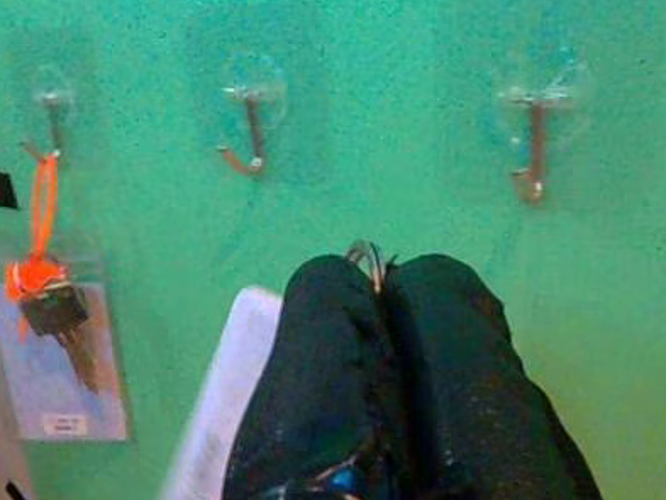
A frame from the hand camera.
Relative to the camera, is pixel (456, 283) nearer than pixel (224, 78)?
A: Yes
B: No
A: Yes
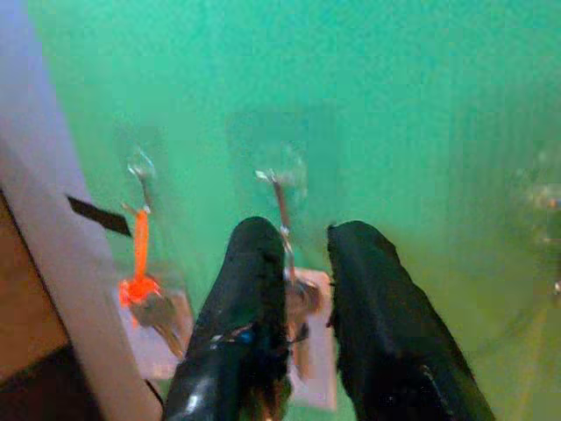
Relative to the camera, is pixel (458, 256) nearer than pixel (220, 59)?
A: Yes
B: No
A: Yes
